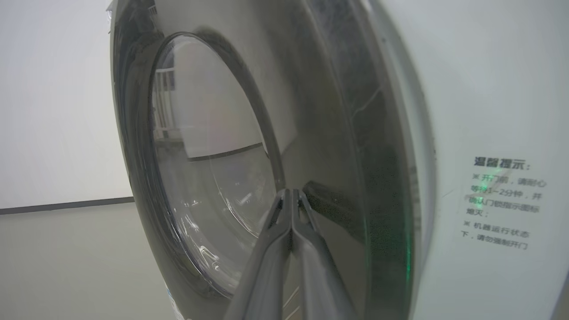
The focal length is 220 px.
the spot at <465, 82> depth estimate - 3.4 inches.
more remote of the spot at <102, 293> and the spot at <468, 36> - The spot at <102, 293>.
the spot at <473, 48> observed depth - 3.3 inches.
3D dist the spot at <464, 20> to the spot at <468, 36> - 0.3 inches.
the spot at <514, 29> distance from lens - 2.9 inches.
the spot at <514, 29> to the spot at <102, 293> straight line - 36.3 inches.
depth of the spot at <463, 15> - 3.2 inches.
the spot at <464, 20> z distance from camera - 3.3 inches.
